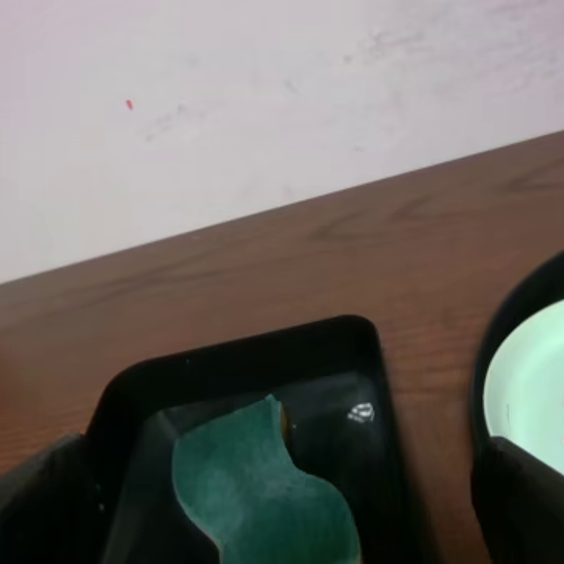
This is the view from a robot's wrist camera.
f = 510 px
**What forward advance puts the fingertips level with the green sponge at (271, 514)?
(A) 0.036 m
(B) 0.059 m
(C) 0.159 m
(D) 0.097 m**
D

